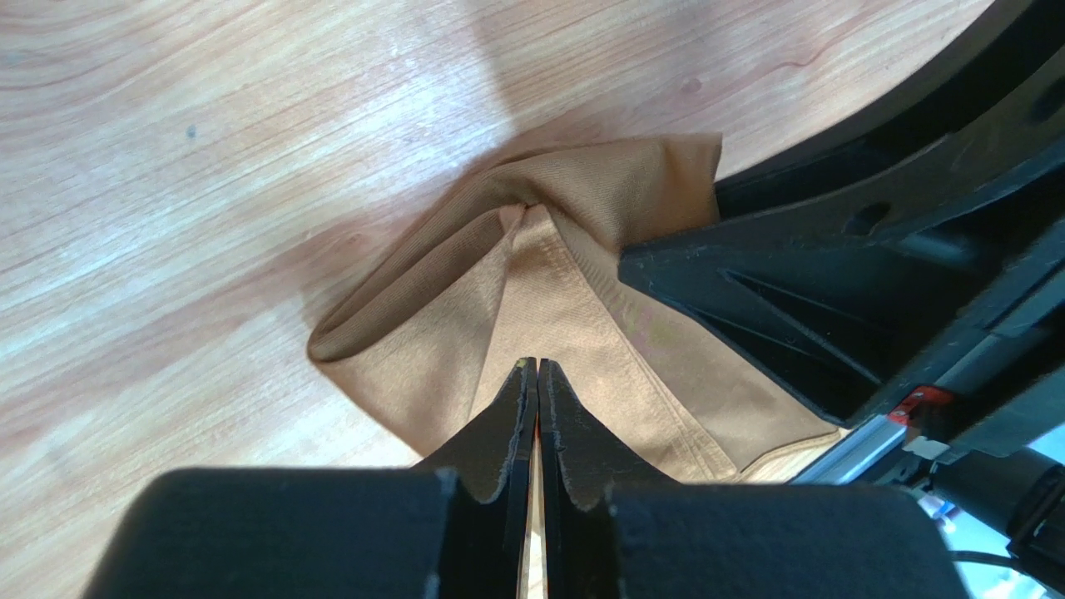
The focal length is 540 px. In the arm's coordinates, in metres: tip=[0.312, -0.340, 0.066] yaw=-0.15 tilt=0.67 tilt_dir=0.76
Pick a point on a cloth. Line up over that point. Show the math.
Cloth: at (493, 292)
Where the gripper would land: (482, 318)
Gap right in the image ≈ 0.004 m
Gap up in the image ≈ 0.010 m
Image right, in the arm's axes = (cos(yaw), sin(yaw)) = (cos(-0.15), sin(-0.15)) = (0.989, -0.149)
Image up, in the arm's axes = (-sin(yaw), cos(yaw)) = (0.149, 0.989)
Move = gap right × image right + gap up × image up = 0.004 × (0.989, -0.149) + 0.010 × (0.149, 0.989) = (0.005, 0.009) m
New position = tip + move = (0.312, -0.340) + (0.005, 0.009) = (0.317, -0.331) m
Length of the move = √(0.005² + 0.009²) = 0.010 m
Already lined up (within 0.02 m)? 0.010 < 0.02, so yes
